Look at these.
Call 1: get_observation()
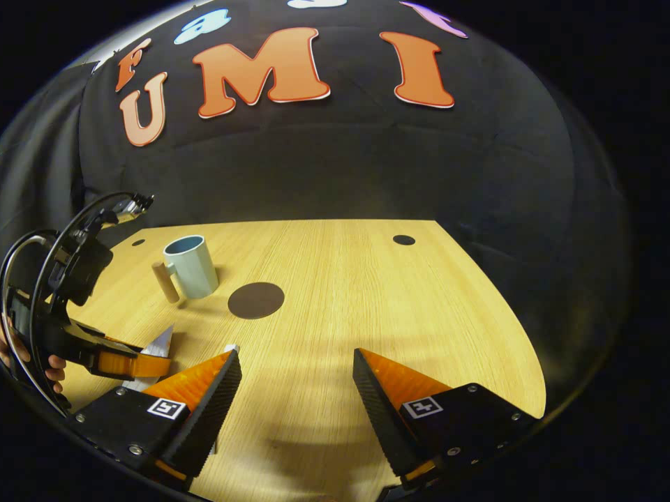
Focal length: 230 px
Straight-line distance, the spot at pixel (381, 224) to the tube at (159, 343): 0.54 m.
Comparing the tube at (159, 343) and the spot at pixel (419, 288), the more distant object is the spot at pixel (419, 288).
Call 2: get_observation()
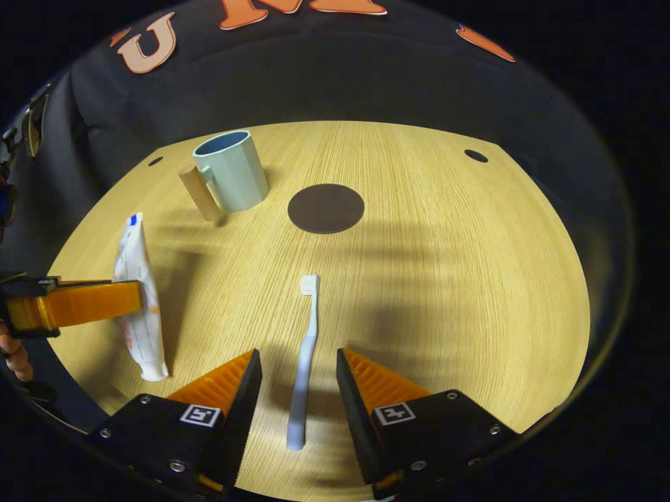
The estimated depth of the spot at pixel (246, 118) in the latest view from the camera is 0.45 m.
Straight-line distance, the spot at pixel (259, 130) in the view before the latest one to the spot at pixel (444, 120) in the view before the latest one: 0.45 m.
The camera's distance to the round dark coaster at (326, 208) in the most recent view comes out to 0.25 m.
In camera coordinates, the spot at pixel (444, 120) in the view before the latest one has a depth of 0.39 m.
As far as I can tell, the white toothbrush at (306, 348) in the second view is 0.15 m from the camera.
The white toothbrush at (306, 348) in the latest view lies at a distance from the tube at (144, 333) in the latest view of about 0.14 m.
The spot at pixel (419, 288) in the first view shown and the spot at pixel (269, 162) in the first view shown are 0.47 m apart.
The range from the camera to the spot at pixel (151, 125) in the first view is 0.41 m.
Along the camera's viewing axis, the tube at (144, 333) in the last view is 0.12 m out.
